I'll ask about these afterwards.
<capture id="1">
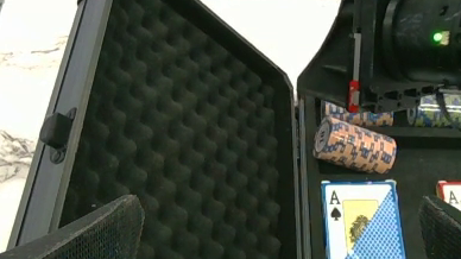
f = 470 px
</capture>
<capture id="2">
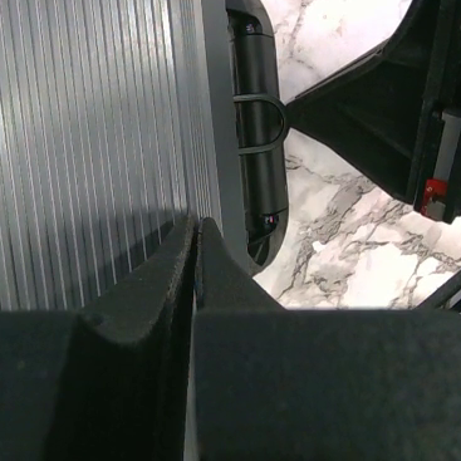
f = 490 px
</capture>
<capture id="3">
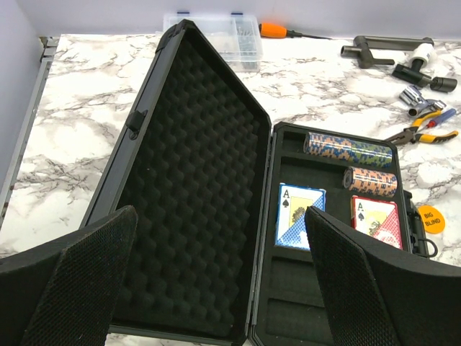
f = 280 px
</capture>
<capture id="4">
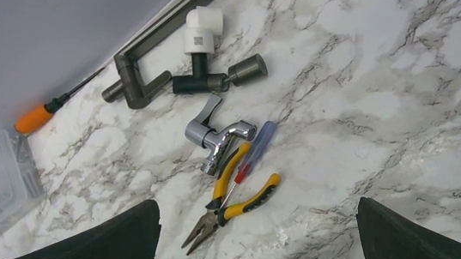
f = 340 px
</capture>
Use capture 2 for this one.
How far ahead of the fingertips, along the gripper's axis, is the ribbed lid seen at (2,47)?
The gripper's remaining advance to be level with the ribbed lid seen at (2,47) is 3 cm.

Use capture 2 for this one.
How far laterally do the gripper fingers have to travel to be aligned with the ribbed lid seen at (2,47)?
With respect to the gripper tips, the lateral displacement of the ribbed lid seen at (2,47) is 5 cm left.

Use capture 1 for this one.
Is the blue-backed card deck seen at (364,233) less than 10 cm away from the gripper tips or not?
no

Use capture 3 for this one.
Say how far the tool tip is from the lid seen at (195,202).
The lid seen at (195,202) is located 18 cm from the end effector's fingertips.

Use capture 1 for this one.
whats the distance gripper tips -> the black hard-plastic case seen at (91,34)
The gap from the gripper tips to the black hard-plastic case seen at (91,34) is around 20 cm.

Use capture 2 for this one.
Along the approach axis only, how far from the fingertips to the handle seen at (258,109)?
Ignoring sideways offset, the handle seen at (258,109) is ahead of the fingertips along the gripper's pointing direction by 9 cm.

